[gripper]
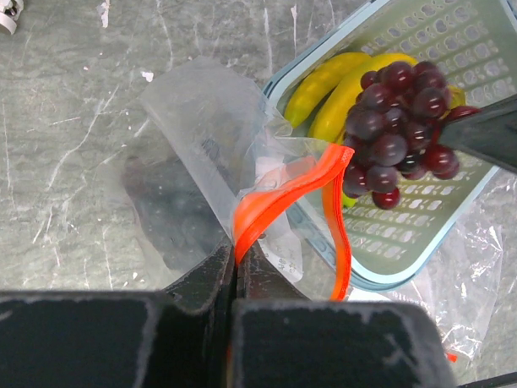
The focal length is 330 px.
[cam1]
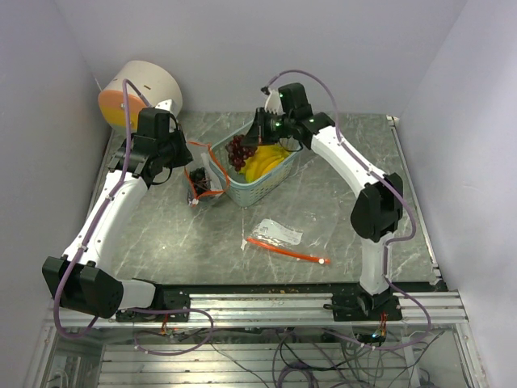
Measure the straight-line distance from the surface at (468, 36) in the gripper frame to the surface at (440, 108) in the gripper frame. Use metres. The distance separating the surface at (468, 36) in the gripper frame and the surface at (440, 108) in the gripper frame is roughly 0.224 m.
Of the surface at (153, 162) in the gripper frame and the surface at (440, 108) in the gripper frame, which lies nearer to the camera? Of the surface at (153, 162) in the gripper frame and the surface at (440, 108) in the gripper frame, the shallower in depth is the surface at (440, 108) in the gripper frame.
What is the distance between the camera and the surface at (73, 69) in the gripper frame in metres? The distance from the camera to the surface at (73, 69) in the gripper frame is 0.343 m.
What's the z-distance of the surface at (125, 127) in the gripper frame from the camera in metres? The camera sees the surface at (125, 127) in the gripper frame at a depth of 0.360 m.
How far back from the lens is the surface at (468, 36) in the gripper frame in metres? The depth of the surface at (468, 36) in the gripper frame is 0.356 m.
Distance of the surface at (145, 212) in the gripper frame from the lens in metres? The distance between the camera and the surface at (145, 212) in the gripper frame comes out to 0.368 m.
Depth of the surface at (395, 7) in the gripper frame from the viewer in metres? Relative to the camera, the surface at (395, 7) in the gripper frame sits at a depth of 0.354 m.
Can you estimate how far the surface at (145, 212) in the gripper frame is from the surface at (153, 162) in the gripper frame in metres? The distance from the surface at (153, 162) in the gripper frame to the surface at (145, 212) in the gripper frame is 0.056 m.
